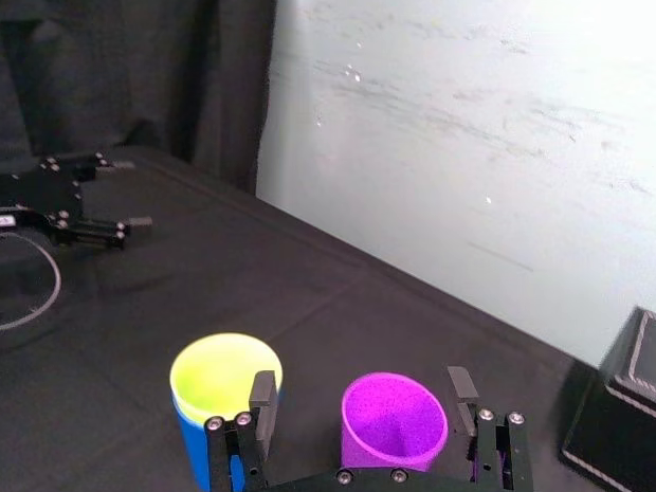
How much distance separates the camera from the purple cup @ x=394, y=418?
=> 286 mm.
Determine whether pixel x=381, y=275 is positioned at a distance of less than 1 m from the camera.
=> Yep
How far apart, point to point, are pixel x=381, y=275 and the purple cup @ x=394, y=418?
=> Straight line: 263 mm.
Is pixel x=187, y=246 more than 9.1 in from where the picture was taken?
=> Yep
